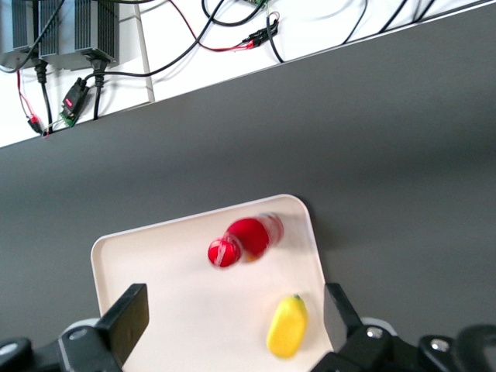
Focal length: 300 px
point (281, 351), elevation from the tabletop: 4 cm.
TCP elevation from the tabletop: 29 cm.
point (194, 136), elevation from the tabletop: 0 cm.
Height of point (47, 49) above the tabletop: 4 cm.
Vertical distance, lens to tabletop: 44 cm.
